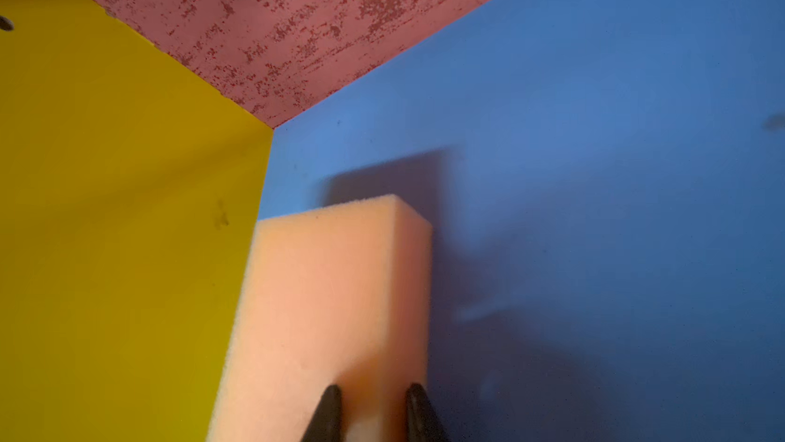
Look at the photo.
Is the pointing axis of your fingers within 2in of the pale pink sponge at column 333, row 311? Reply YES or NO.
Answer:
YES
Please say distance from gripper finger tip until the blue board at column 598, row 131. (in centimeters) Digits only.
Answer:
10.6
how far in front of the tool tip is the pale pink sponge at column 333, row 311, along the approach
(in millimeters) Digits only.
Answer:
14
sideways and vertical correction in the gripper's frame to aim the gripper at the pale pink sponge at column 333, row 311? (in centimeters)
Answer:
1.0 to the left, 2.1 up
